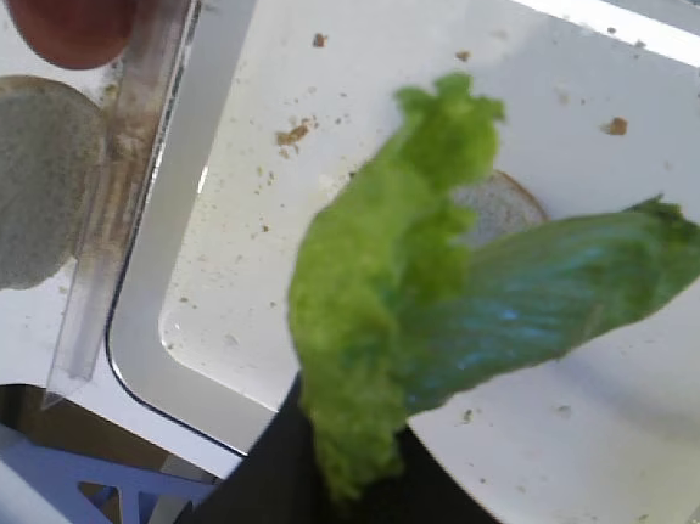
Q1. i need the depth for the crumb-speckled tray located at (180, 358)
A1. 27.5 centimeters

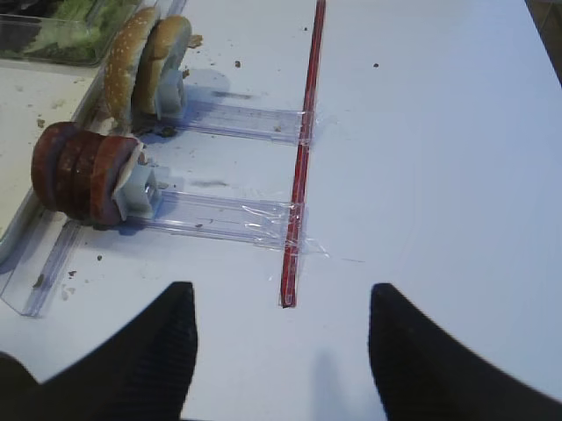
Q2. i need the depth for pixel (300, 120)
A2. 40.6 centimeters

